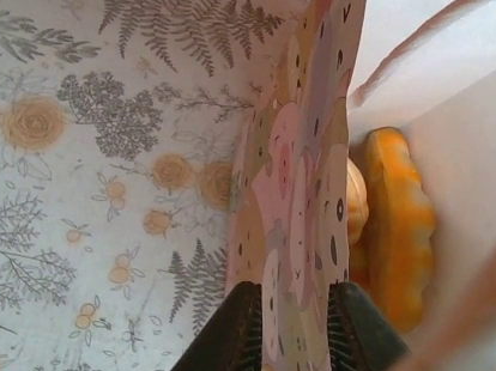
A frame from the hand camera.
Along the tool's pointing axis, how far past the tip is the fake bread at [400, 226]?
16.7 cm
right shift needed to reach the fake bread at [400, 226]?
Yep
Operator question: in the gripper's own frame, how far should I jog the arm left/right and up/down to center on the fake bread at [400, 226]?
6.6 cm to the right / 10.4 cm down
